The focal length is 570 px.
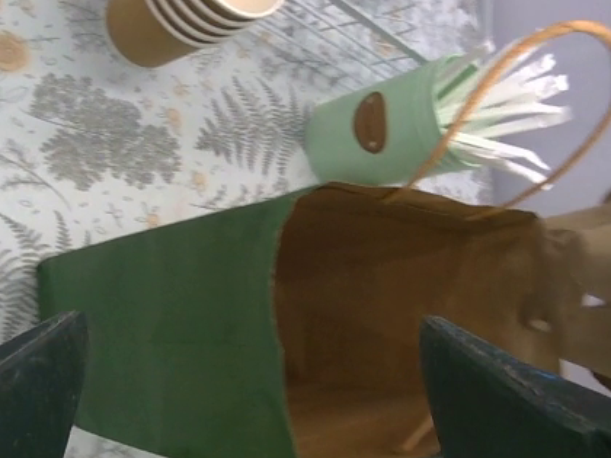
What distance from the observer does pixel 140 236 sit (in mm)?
282

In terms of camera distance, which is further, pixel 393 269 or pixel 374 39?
pixel 374 39

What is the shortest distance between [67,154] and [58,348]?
0.336m

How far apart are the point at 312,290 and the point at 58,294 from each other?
0.198m

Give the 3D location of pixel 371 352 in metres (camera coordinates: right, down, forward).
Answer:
(0.049, 0.092, 0.426)

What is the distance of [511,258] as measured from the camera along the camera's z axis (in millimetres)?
355

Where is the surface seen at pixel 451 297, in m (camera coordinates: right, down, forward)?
(0.096, 0.045, 0.383)

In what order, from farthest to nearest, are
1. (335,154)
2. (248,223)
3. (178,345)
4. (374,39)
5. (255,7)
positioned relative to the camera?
(374,39) → (335,154) → (255,7) → (178,345) → (248,223)

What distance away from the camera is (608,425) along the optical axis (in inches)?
3.11

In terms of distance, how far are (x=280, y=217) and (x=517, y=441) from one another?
0.130 meters

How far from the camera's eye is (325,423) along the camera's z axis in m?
0.292

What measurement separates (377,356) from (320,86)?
330 mm

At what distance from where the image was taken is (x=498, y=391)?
0.333 ft

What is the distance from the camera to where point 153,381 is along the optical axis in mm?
269

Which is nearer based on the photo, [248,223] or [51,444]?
[51,444]

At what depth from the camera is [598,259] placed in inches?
9.67

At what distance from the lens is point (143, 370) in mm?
276

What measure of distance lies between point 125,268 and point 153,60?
0.224 meters

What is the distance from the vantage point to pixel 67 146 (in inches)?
16.71

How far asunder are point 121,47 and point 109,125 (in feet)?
0.206

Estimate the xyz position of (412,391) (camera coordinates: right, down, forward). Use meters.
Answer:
(0.072, 0.110, 0.386)

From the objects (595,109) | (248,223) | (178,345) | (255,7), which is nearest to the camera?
(248,223)
